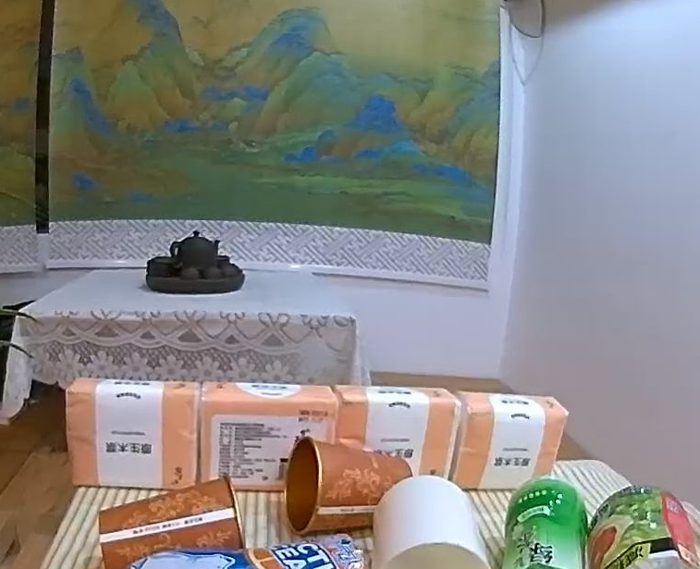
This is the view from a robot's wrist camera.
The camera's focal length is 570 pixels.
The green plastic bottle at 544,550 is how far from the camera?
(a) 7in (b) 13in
(b)
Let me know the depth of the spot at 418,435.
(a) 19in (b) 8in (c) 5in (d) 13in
(a)
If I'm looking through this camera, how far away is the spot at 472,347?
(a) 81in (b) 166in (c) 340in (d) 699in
(a)
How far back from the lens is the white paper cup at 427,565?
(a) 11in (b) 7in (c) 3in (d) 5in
(a)
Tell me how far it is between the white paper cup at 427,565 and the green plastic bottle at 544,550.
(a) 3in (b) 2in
(a)
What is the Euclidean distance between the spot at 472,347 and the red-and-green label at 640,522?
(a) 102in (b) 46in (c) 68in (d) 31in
(c)
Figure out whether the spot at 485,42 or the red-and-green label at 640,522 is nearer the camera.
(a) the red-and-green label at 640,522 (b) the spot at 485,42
(a)
